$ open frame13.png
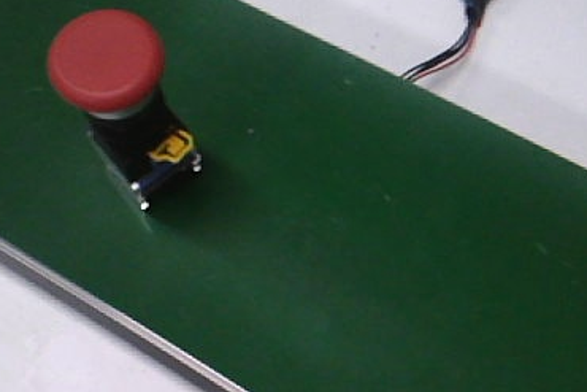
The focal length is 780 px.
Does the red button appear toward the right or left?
left
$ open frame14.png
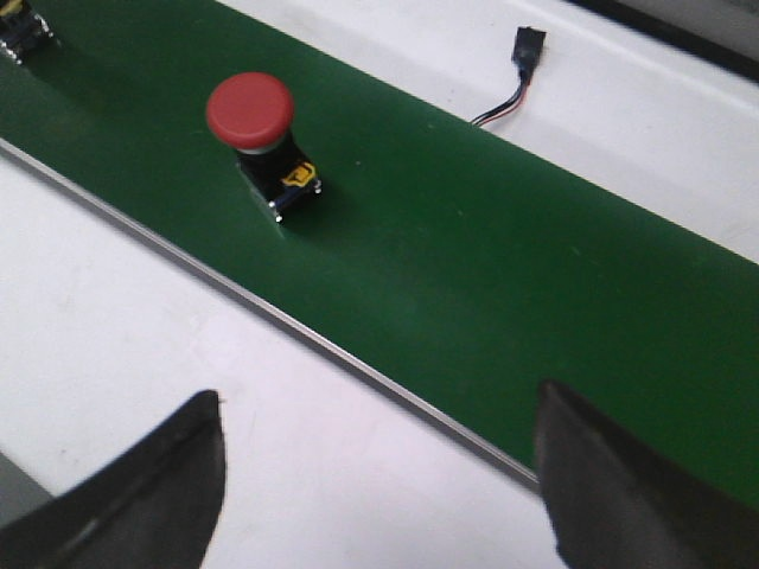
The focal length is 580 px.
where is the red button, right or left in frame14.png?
left
